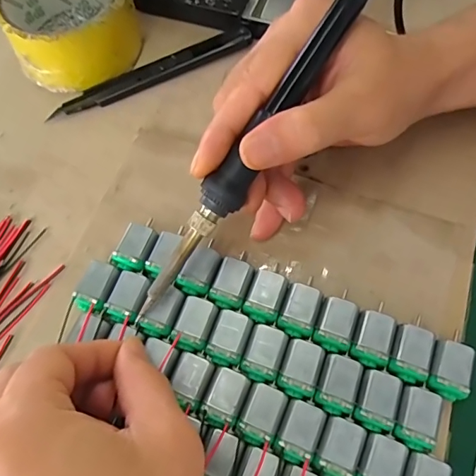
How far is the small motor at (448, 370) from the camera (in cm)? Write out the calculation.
Edges: (459, 342), (445, 399)
Physical size across the view ~ 2.9 cm
Size in pixels = sqrt((459 - 445)**2 + (399 - 342)**2) = 59 px
Focal length ~ 460 px
Depth = focal length * physical size / size in pixels = 460 * 2.9 / 59 = 22.6 cm
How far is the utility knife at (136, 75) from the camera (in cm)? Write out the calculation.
Edges: (46, 118), (251, 32)
Physical size across the view ~ 15.3 cm
Size in pixels = sqrt((251 - 46)**2 + (118 - 32)**2) = 222 px
Depth = focal length * physical size / size in pixels = 460 * 15.3 / 222 = 31.7 cm
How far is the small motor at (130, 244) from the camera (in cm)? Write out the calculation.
Edges: (148, 223), (125, 270)
Physical size across the view ~ 3.0 cm
Size in pixels = sqrt((148 - 125)**2 + (270 - 223)**2) = 52 px
Depth = focal length * physical size / size in pixels = 460 * 3.0 / 52 = 26.5 cm
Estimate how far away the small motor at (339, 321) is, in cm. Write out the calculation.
Edges: (343, 298), (329, 351)
Physical size across the view ~ 2.8 cm
Size in pixels = sqrt((343 - 329)**2 + (351 - 298)**2) = 55 px
Depth = focal length * physical size / size in pixels = 460 * 2.8 / 55 = 23.4 cm
